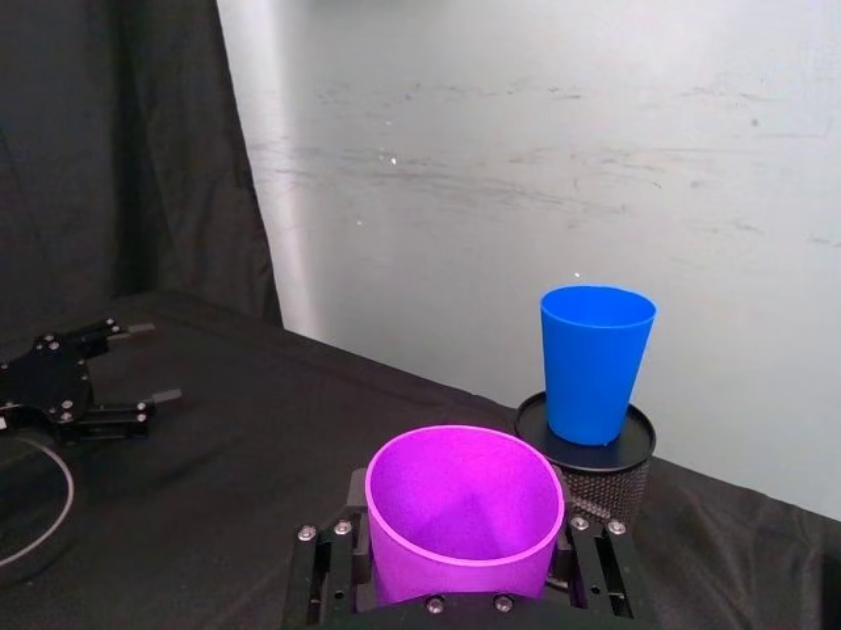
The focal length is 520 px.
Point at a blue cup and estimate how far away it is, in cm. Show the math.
Location: (582, 393)
Edges: (560, 436), (604, 286)
Size in pixels = sqrt((604 - 560)^2 + (436 - 286)^2) = 156 px
True size: about 9.5 cm
Distance = focal length * true size / size in pixels = 520 * 9.5 / 156 = 31.7 cm
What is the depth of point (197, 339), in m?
0.671
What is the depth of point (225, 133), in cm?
88.6
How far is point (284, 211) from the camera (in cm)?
104.9
